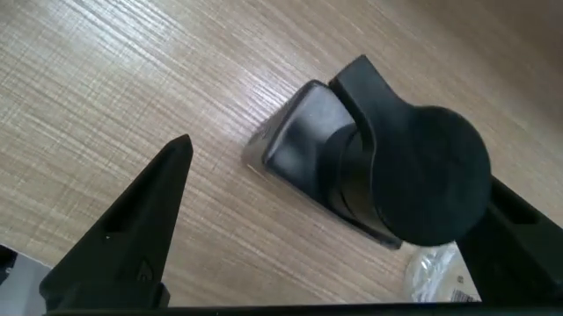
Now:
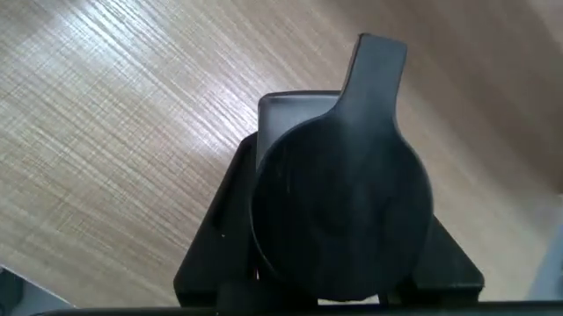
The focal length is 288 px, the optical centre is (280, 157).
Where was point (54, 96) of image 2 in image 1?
[44, 82]
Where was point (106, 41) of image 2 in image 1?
[85, 17]
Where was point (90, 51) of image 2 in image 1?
[71, 30]
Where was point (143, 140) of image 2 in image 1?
[138, 118]
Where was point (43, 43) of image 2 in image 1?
[24, 28]
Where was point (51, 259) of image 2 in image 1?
[65, 245]
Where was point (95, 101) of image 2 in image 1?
[84, 82]
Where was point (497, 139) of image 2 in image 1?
[554, 71]
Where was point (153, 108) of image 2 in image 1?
[143, 82]
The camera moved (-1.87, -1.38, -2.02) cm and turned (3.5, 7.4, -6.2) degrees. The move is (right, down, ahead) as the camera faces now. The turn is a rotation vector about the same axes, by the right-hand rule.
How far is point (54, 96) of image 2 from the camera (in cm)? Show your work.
Same point in image 1: (44, 82)
Lens distortion: small
With the camera's turn undone = (44, 82) rotated by (-3.5, -7.4, 6.2) degrees = (-10, 63)
Shift in x = -10 - 54 = -64 px
Pixels from centre = -10 - 280 = -290 px
Depth = (focal length * move right - pixels from centre * move ahead) / shift = (288 * (-1.87) - (-290) * (-2.02)) / (-64) = (-538.56 - 585.8) / (-64) = -1124.36 / (-64) = 17.6 cm
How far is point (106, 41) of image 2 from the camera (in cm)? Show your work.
Same point in image 1: (85, 17)
Lens distortion: small
With the camera's turn undone = (85, 17) rotated by (-3.5, -7.4, 6.2) degrees = (50, 2)
Shift in x = 50 - 106 = -56 px
Pixels from centre = 50 - 280 = -230 px
Depth = (focal length * move right - pixels from centre * move ahead) / shift = (288 * (-1.87) - (-230) * (-2.02)) / (-56) = (-538.56 - 464.6) / (-56) = -1003.16 / (-56) = 17.9 cm
